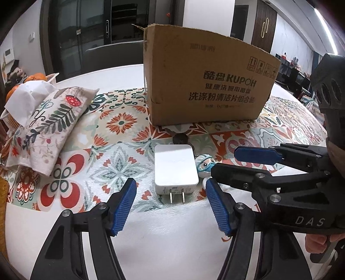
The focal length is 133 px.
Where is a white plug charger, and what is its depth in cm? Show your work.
Location: (175, 168)
Endpoints: (154, 174), (197, 172)
Apparent size = √((197 − 154)² + (174 − 172)²) = 43 px
Real size ≈ 4.3 cm
Depth = focal length × real size ÷ apparent size = 133 × 4.3 ÷ 43 = 13.3 cm
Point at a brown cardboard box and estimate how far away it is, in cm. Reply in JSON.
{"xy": [207, 86], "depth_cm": 16.5}
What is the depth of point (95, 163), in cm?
15.5
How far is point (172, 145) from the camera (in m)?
0.155
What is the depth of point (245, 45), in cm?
11.8
